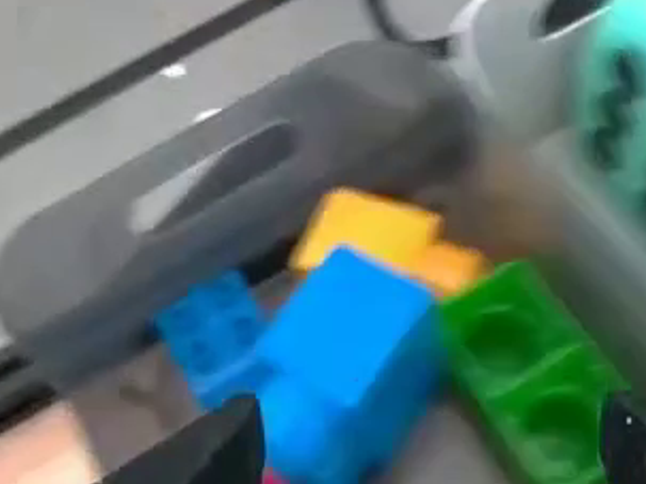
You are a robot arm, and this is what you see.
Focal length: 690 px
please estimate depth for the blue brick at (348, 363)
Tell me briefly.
About 0.172 metres from the camera.
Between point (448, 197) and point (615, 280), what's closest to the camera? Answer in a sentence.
It's point (615, 280).
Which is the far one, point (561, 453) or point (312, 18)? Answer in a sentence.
Point (312, 18) is deeper.
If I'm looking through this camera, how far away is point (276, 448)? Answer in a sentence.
Its depth is about 0.175 metres.
